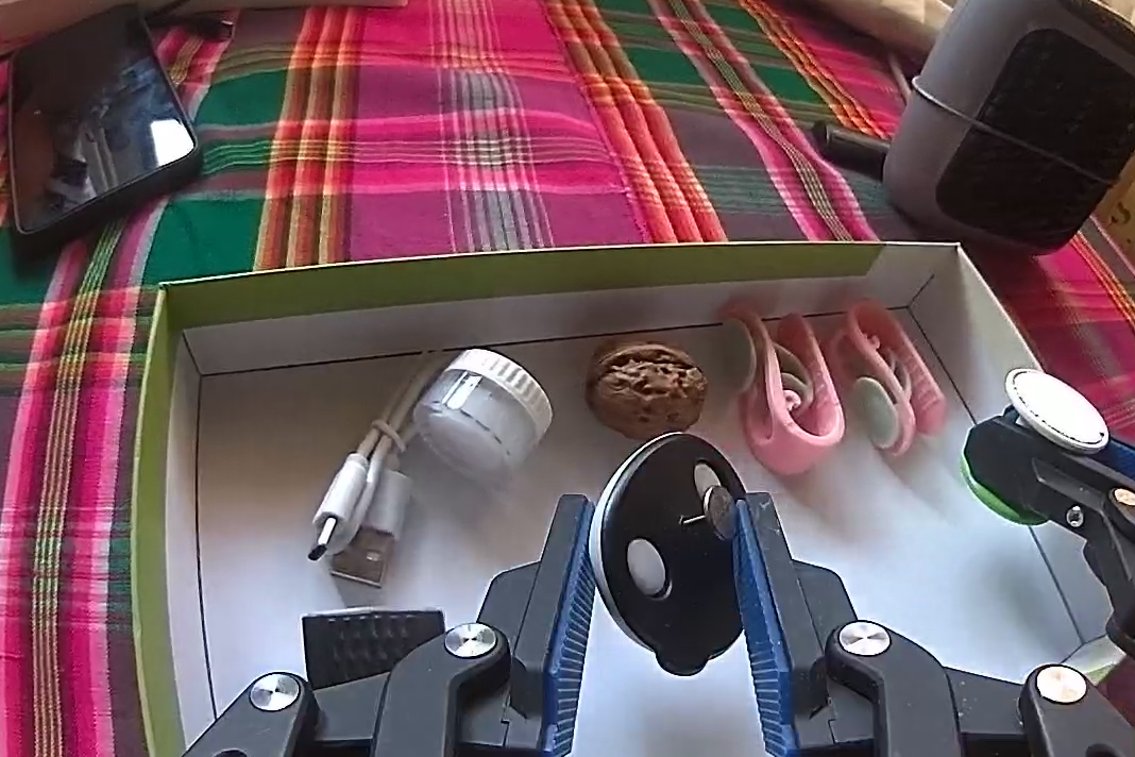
Q1. With fingers that open to 6cm, is the walnut narrow enough for the gripper to close around it? (yes/no)
A1. yes

Q2. Direction in the image for moving the black disc to the walnut? Answer up or down.
A2. up

